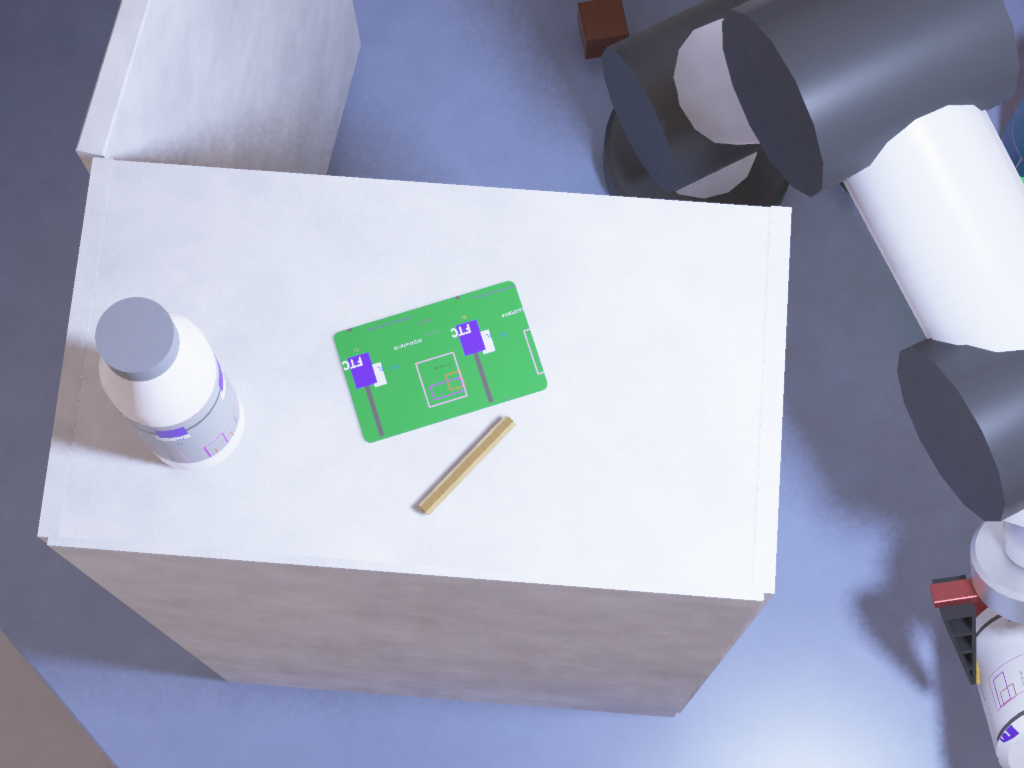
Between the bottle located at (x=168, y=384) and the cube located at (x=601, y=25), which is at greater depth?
The cube
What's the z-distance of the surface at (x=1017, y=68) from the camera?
1.002 m
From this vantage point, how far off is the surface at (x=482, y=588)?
0.865 m
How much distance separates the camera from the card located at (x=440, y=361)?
0.864 m
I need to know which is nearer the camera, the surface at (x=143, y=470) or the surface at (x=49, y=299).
The surface at (x=143, y=470)
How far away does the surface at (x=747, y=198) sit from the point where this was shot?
1.413 m
